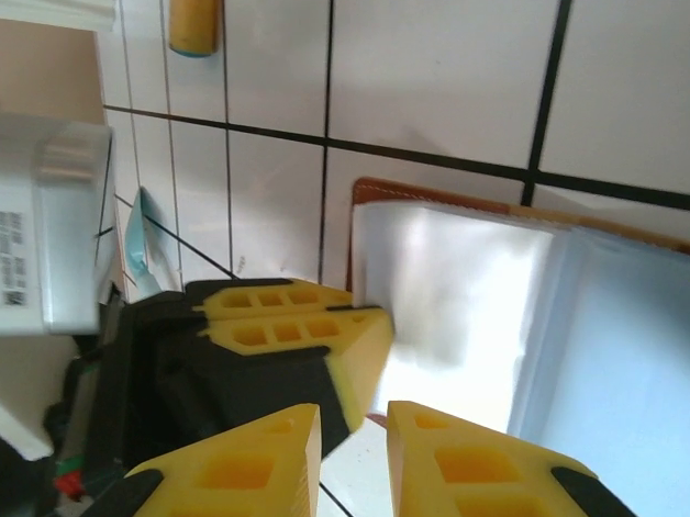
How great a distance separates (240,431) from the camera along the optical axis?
7.5cm

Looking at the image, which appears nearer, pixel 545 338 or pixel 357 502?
pixel 545 338

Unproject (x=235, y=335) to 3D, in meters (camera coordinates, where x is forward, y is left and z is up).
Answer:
(0.133, 0.034, -0.024)

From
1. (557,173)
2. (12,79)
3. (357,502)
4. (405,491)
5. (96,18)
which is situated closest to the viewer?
(405,491)

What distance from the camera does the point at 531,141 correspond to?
12.8cm

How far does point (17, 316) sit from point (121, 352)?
0.033 metres

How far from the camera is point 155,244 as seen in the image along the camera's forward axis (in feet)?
1.398

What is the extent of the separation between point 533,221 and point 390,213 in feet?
0.144

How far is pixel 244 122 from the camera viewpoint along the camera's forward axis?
0.254 meters

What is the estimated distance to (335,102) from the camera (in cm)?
19.0

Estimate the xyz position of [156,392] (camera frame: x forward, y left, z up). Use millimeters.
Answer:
(120, 53, -38)

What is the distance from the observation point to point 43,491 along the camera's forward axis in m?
0.112

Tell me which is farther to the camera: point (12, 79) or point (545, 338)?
point (12, 79)

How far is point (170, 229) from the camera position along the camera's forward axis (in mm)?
384

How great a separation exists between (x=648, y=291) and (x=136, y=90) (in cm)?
41.9

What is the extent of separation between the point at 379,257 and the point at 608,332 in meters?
0.071

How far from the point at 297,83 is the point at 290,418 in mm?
172

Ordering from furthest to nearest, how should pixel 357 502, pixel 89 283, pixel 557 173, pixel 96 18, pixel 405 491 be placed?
pixel 96 18 > pixel 357 502 > pixel 557 173 > pixel 89 283 > pixel 405 491

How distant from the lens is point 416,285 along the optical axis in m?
0.150

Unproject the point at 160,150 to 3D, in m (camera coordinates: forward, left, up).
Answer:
(0.368, 0.156, 0.091)

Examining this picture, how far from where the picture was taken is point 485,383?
5.47 inches
